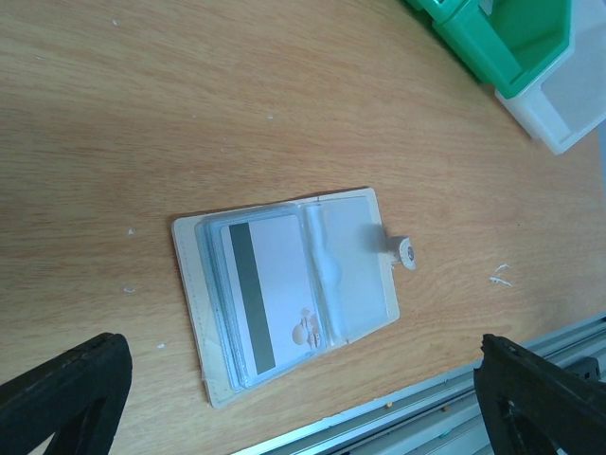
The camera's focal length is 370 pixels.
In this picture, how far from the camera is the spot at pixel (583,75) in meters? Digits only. 0.442
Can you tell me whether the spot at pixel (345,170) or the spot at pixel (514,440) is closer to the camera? spot at pixel (514,440)
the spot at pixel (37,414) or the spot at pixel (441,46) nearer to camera spot at pixel (37,414)
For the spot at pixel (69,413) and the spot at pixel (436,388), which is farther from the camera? spot at pixel (436,388)
